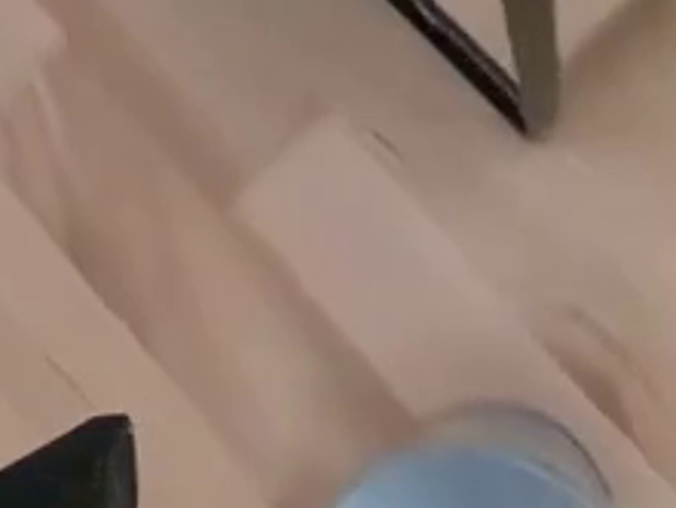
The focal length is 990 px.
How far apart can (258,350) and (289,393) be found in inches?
0.63

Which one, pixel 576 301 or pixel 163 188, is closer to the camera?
pixel 576 301

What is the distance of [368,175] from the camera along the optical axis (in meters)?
0.296

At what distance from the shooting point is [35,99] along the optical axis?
323mm

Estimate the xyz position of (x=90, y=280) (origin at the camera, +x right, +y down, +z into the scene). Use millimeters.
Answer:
(-78, 8, 313)

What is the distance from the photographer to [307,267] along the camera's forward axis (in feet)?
0.977

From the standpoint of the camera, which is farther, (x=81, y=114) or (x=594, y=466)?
(x=81, y=114)

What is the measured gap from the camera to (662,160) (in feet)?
0.909

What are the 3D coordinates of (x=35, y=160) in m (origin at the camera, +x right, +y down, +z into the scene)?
(-0.097, -0.030, 0.321)

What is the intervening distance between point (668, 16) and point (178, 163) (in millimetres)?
150

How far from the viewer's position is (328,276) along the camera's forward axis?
296 mm

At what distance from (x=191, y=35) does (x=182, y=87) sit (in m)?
0.016

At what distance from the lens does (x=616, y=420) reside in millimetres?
274

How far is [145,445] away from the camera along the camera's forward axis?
11.99 inches

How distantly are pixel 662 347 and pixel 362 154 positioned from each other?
4.02 inches

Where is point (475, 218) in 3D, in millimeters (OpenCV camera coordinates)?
(40, -10, 288)

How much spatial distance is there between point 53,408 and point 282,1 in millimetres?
145

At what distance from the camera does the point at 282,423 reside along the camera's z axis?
295 mm

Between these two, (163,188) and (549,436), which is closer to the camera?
(549,436)

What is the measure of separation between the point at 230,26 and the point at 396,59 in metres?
0.053

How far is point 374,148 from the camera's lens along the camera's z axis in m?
0.296
